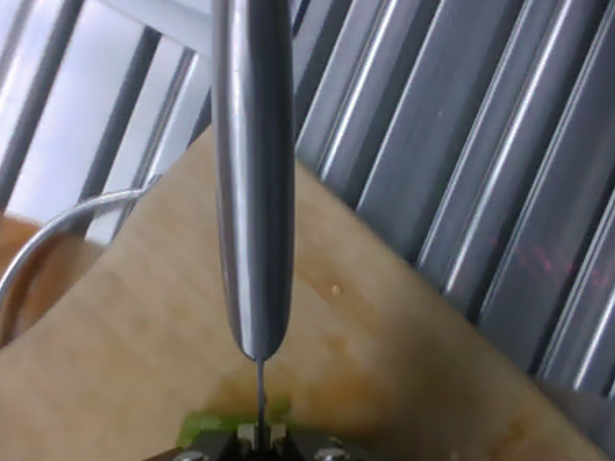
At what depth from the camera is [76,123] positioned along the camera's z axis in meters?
0.358

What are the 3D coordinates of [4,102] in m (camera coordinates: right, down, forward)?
(-0.147, -0.062, 0.355)

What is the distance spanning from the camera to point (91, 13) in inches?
14.02

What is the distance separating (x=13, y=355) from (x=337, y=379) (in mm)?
153

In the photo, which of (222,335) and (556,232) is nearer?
(222,335)

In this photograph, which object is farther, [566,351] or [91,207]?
[566,351]

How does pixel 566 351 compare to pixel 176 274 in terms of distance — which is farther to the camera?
pixel 566 351

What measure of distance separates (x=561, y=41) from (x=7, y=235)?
0.945ft

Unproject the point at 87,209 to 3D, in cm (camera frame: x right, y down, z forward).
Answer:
(-10.6, -1.0, 35.3)

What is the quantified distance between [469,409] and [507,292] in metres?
0.062

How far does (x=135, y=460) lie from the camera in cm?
35.0

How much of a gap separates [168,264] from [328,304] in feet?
0.257

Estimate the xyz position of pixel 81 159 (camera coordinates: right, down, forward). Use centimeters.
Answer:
(-11.1, -3.5, 35.9)

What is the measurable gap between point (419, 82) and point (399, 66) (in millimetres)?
13

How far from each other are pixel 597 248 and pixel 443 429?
4.71 inches

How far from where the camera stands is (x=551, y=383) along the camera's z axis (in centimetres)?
38.3

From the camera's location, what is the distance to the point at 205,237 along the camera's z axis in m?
0.347

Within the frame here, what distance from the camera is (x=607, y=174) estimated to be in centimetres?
37.9

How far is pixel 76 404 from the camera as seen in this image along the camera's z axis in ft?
1.137

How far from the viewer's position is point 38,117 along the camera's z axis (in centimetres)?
35.7

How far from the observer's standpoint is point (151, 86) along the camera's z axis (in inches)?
14.17
